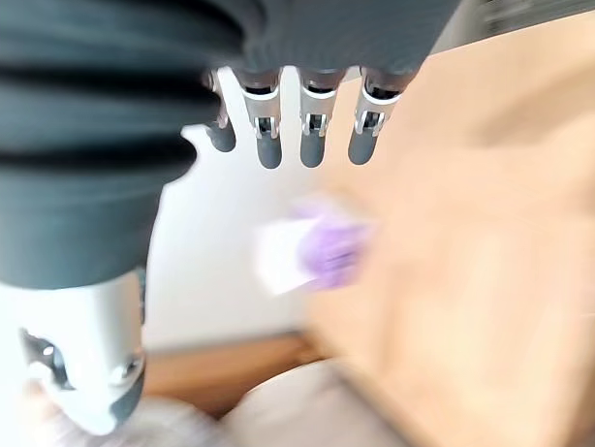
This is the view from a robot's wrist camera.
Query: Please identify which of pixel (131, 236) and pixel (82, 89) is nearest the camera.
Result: pixel (82, 89)
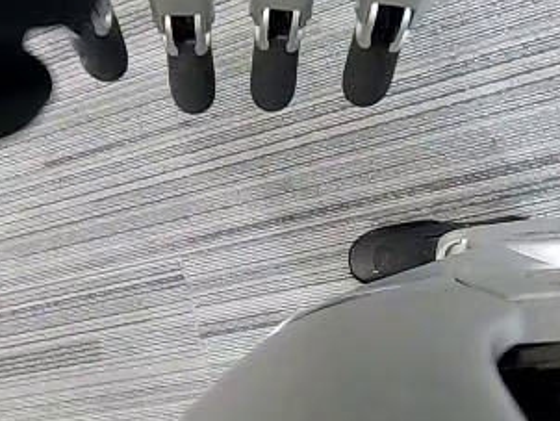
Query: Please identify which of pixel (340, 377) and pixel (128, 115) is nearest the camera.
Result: pixel (340, 377)
